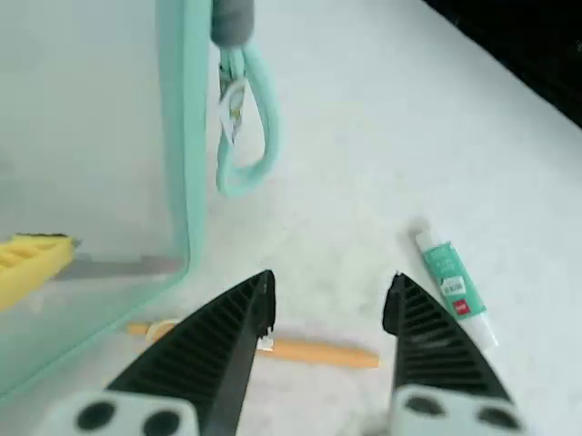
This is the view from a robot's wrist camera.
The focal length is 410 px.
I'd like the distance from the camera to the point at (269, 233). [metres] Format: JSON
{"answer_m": 0.264}
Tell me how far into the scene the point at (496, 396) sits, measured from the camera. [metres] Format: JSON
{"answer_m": 0.079}
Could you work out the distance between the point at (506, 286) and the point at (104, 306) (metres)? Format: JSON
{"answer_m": 0.263}
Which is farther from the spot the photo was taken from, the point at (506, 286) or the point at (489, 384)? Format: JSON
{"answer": "point at (506, 286)"}
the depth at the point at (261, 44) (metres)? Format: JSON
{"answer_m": 0.317}
